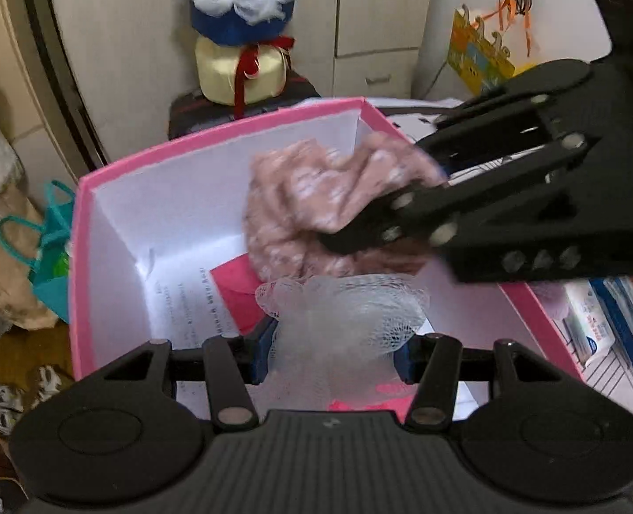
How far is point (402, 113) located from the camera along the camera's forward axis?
42.5cm

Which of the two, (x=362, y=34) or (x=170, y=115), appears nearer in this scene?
(x=170, y=115)

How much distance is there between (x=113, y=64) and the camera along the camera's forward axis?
0.566 metres

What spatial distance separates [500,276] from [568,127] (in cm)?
6.3

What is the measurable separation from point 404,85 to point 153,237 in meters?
1.120

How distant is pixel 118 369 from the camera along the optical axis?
0.246 feet

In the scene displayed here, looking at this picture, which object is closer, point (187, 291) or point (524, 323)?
point (524, 323)

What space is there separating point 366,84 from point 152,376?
3.679 feet

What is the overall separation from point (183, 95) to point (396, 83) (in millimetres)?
738

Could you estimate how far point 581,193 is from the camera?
0.200 feet

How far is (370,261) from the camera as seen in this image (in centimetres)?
13.3

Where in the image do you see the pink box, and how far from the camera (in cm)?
(220, 135), 19.5 cm

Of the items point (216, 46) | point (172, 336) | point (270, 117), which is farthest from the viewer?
point (216, 46)

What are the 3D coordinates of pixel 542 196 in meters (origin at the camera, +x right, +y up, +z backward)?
(0.057, 0.015, -0.069)

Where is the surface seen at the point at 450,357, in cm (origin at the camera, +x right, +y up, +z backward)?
(4.0, -3.1, -9.0)

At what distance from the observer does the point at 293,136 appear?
216mm

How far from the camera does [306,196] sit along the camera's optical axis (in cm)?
12.6

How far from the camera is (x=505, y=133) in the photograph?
0.121 meters
